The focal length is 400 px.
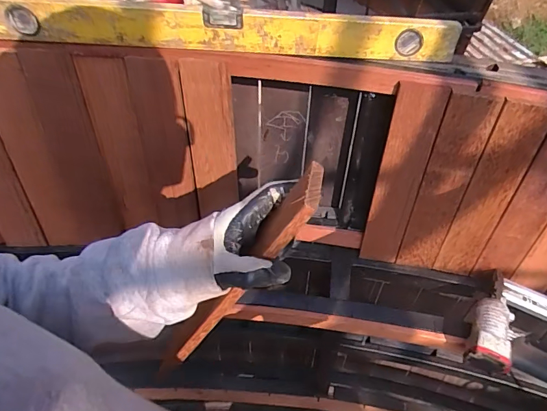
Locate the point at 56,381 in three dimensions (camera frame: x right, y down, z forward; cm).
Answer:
(-12.5, 10.2, 24.6)

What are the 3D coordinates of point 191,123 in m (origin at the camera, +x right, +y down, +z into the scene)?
(-0.116, -0.118, 0.585)

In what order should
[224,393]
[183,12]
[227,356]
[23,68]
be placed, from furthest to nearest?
[227,356] → [224,393] → [23,68] → [183,12]

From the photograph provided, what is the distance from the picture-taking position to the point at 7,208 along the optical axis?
68.3cm

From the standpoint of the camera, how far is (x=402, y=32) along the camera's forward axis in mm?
500

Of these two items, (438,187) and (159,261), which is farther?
(438,187)

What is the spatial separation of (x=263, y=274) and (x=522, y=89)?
404 mm

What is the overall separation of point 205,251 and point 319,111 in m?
0.354

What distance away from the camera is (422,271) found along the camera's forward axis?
69.8cm

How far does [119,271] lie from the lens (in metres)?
0.371

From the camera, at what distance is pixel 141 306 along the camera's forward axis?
1.236 ft

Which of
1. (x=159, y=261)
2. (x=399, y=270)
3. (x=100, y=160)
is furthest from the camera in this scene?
(x=399, y=270)

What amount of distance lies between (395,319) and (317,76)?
15.77 inches

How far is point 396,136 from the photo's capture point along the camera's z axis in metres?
0.542

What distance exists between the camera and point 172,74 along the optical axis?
0.545m

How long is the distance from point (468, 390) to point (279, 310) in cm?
58.1

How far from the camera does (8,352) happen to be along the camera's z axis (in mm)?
240

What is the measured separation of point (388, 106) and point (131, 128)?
373 mm

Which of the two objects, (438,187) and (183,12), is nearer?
(183,12)

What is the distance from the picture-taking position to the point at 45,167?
64.4cm

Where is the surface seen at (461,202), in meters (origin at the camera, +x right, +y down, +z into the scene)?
(0.292, -0.004, 0.595)

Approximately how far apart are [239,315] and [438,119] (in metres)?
0.427

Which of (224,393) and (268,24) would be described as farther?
(224,393)
